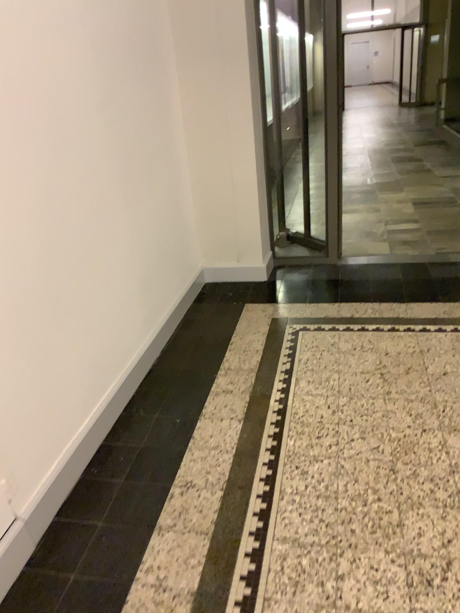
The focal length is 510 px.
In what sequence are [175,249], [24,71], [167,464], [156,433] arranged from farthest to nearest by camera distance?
[175,249]
[156,433]
[167,464]
[24,71]

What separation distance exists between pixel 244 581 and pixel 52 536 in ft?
2.22

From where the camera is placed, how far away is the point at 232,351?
2760mm

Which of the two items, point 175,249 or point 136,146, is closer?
point 136,146

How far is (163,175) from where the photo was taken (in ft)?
9.90

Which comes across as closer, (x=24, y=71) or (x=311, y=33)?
(x=24, y=71)

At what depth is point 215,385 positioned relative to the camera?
2.47m

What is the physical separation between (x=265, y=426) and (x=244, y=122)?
2.00 m

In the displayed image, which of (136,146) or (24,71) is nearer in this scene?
(24,71)

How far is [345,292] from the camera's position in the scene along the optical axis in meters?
3.42

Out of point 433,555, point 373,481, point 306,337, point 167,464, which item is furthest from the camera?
point 306,337

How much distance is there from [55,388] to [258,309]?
5.33ft

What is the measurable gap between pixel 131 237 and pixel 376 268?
1.92 meters

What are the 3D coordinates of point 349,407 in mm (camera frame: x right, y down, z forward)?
(531, 472, 2230)

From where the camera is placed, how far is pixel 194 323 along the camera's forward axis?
3.12 meters

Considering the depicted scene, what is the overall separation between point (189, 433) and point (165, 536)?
1.72 ft

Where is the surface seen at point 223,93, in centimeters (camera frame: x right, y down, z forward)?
(-4, -131, 321)

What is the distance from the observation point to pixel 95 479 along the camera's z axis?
6.42 ft

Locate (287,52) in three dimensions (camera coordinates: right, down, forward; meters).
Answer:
(0.47, -2.00, 4.11)

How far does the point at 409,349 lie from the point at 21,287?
1.90 metres

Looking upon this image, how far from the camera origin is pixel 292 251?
152 inches

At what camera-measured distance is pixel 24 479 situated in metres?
1.67

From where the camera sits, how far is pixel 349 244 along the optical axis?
4.25m
